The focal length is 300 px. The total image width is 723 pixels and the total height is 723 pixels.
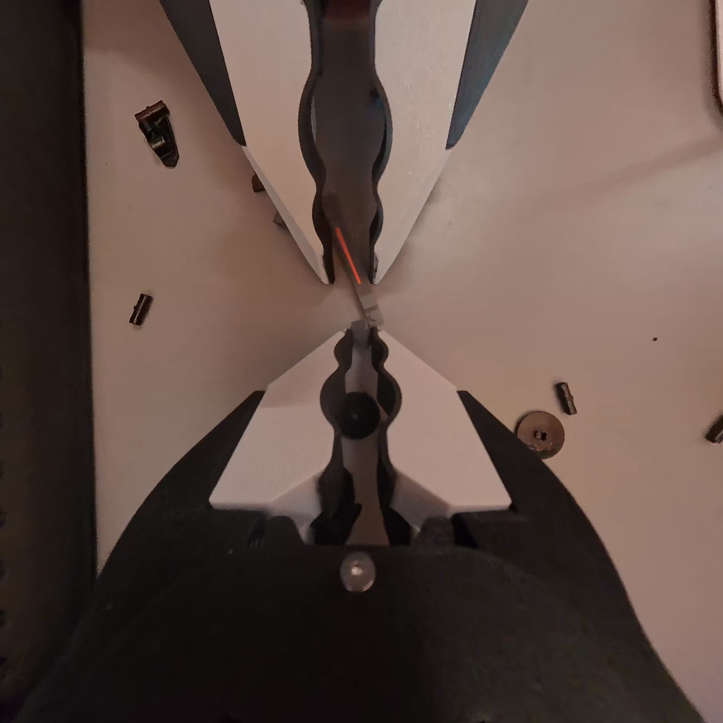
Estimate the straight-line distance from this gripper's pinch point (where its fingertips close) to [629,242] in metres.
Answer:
0.144

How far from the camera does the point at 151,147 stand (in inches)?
5.93

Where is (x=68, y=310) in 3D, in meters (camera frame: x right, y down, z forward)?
(-0.143, -0.025, 0.148)

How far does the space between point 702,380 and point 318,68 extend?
0.218 meters

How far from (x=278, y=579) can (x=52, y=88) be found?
0.235m

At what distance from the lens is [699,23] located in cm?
15.6

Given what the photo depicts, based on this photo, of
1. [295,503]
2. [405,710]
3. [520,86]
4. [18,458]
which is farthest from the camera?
[520,86]

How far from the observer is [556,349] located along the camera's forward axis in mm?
155

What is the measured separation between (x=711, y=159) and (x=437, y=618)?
246mm

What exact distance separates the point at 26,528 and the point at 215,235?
0.160m

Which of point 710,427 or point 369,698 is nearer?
point 369,698

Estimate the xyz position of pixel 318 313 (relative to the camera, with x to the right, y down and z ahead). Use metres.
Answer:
(-0.022, -0.025, 0.156)

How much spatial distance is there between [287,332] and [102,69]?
0.167 metres

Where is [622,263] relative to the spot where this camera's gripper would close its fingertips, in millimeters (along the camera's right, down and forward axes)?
(133, -35, 3)

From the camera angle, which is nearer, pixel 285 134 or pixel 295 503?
pixel 295 503

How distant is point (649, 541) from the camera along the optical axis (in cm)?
15.2

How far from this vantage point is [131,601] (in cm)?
4.9

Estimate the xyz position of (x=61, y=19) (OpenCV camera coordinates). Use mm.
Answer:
(-148, -169, 149)

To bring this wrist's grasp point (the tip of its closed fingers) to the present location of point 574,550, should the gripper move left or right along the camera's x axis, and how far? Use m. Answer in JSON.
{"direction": "right", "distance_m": 0.039}

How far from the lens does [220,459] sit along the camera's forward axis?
72mm

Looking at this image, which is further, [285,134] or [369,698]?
[285,134]

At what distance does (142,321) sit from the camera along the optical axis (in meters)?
0.156

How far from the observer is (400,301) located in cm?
15.6

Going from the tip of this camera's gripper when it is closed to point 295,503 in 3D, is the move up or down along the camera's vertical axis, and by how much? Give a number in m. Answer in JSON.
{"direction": "down", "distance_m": 0.046}

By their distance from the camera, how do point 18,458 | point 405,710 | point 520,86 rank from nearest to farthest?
point 405,710 < point 18,458 < point 520,86

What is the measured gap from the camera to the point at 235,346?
0.156 meters
